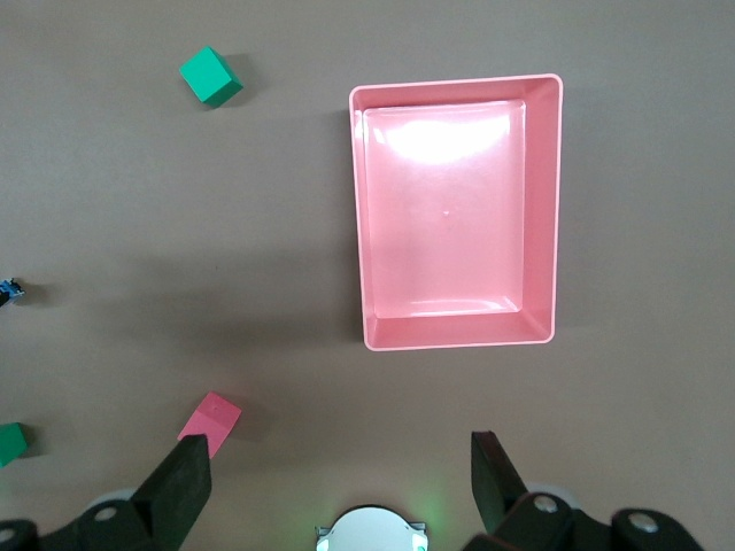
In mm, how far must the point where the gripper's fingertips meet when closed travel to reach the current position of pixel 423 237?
495

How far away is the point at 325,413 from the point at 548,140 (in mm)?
508

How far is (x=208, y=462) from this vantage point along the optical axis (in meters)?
0.15

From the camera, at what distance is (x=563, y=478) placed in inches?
28.37

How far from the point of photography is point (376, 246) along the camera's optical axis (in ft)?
2.11

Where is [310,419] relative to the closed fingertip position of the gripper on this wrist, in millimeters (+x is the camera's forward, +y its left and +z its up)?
(546, 84, -168)

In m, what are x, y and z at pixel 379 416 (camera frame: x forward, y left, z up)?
(0.705, -0.015, -0.220)

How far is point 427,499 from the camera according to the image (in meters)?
0.74

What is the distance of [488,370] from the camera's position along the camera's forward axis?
0.68 metres

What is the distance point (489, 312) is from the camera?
25.82 inches

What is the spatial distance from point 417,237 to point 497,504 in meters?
0.54

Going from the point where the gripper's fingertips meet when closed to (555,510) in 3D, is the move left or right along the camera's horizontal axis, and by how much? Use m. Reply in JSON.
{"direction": "right", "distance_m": 0.053}

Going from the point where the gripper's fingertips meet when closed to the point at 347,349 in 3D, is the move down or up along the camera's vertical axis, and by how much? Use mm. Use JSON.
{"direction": "down", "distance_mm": 51}

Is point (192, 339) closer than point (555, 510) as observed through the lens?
No

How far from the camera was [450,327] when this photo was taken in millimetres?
619

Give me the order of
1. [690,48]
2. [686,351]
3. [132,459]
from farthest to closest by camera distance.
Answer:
[132,459]
[686,351]
[690,48]

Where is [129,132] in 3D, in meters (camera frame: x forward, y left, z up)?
(0.615, 0.336, 0.202)

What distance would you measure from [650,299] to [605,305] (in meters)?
0.07

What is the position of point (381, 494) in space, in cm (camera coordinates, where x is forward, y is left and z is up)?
(73.8, -1.9, -36.2)

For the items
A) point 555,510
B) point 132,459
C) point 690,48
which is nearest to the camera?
point 555,510

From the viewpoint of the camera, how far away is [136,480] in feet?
2.45

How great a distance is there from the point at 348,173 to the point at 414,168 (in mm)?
91

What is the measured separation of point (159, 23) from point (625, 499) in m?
1.00

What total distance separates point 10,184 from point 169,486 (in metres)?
0.72

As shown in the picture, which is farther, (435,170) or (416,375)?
(416,375)

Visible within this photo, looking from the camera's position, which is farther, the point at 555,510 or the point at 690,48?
the point at 690,48

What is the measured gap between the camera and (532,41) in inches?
22.57
